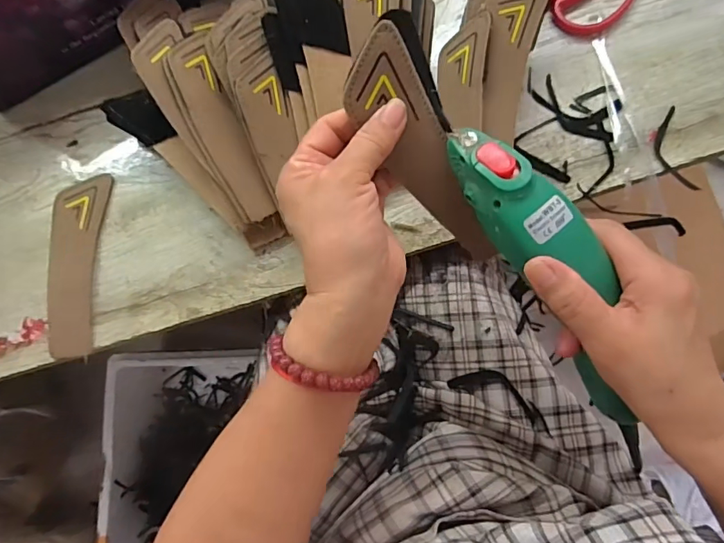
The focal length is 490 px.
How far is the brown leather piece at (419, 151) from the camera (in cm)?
29.1
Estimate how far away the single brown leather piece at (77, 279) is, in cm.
41.4
